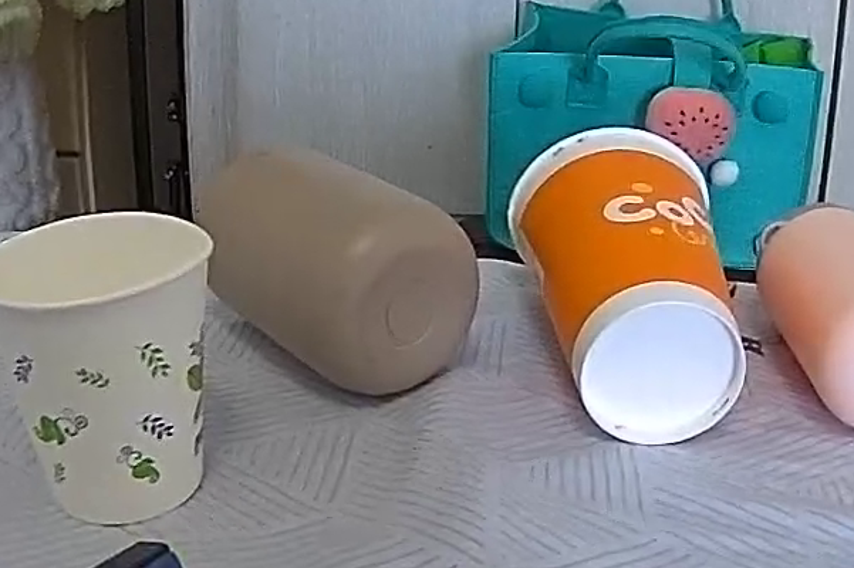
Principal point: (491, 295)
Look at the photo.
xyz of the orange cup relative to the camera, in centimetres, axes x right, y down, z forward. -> (3.4, -3.8, 39.9)
